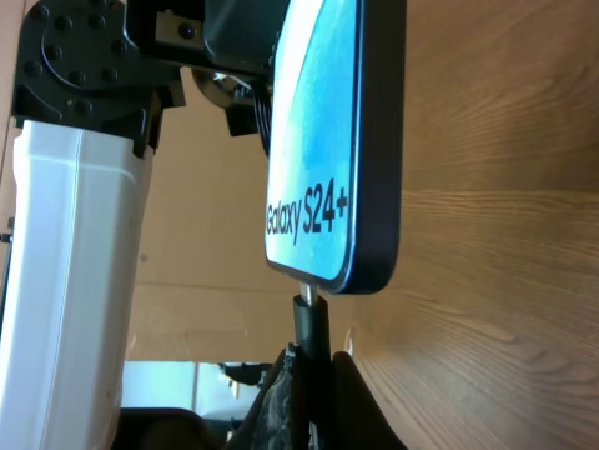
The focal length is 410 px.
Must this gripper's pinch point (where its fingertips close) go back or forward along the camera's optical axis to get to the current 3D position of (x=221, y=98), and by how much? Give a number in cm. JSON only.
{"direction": "forward", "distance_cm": 12.5}

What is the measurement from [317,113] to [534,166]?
0.43 meters

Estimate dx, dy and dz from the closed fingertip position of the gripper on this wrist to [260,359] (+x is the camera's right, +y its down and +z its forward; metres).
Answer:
(-0.086, 0.242, 0.746)

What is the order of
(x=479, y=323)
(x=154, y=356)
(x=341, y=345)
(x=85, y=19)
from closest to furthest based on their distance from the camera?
(x=85, y=19) < (x=479, y=323) < (x=154, y=356) < (x=341, y=345)

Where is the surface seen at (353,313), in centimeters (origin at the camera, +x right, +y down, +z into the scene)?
(12.1, 19.4, 88.7)

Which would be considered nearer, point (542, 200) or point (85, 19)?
point (85, 19)

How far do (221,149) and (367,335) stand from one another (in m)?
0.48

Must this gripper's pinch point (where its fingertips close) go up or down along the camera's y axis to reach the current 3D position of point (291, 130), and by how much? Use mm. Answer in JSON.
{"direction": "up", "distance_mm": 56}

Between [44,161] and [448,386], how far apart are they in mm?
536

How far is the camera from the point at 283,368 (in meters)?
0.08

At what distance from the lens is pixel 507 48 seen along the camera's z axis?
1.562ft

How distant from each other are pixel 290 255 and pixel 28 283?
0.18 metres

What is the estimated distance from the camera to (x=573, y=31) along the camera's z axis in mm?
385

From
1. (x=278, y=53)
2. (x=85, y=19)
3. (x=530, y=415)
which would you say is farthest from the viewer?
(x=530, y=415)

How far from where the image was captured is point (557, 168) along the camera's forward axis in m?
0.39

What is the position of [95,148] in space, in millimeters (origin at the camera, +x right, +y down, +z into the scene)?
(-100, -38, 205)

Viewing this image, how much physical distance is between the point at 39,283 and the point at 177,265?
59.9cm

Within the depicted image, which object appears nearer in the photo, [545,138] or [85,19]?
[85,19]

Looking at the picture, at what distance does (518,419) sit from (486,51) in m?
0.45

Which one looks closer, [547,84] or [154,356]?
[547,84]

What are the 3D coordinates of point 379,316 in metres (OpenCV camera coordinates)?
(0.155, 0.176, 0.769)

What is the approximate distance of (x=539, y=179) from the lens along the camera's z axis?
1.361 ft

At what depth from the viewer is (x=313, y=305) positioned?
0.306 ft

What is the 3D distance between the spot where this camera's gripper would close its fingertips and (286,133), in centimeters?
5.8

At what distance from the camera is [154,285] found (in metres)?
0.79

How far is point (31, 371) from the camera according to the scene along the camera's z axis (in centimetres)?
21.3

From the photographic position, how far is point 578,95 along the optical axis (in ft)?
1.23
